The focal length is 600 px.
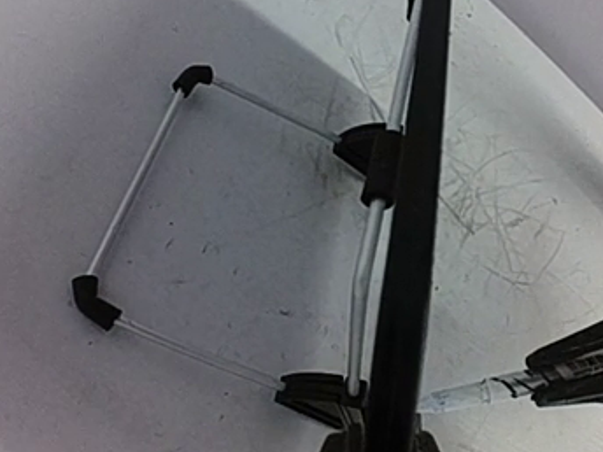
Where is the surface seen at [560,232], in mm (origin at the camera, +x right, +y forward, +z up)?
(208, 452, -8)

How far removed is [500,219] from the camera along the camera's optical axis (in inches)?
16.52

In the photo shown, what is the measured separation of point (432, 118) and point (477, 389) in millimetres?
149

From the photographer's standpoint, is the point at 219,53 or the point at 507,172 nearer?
the point at 219,53

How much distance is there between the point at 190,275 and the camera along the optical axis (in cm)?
27.9

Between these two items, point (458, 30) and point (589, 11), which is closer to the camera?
point (458, 30)

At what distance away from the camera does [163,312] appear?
263 millimetres

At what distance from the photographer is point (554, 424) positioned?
34.7 centimetres

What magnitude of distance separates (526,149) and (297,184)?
249mm

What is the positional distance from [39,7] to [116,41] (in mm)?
50

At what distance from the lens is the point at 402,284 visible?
0.075 m

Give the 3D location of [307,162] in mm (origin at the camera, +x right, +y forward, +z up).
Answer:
(4, 350, 38)

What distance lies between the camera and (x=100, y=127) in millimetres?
290

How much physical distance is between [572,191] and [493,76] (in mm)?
130

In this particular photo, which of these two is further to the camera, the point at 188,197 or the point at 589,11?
the point at 589,11

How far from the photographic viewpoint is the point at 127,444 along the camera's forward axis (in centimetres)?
22.7

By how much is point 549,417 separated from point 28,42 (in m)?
0.378

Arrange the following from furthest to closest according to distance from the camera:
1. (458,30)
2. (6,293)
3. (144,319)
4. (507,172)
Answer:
(458,30), (507,172), (144,319), (6,293)

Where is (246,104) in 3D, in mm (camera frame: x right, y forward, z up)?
(-33, 347, 71)

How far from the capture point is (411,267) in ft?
0.248

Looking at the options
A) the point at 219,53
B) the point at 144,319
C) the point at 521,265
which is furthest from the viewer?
the point at 521,265

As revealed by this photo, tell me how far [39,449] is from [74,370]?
37 millimetres

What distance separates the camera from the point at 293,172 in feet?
1.118
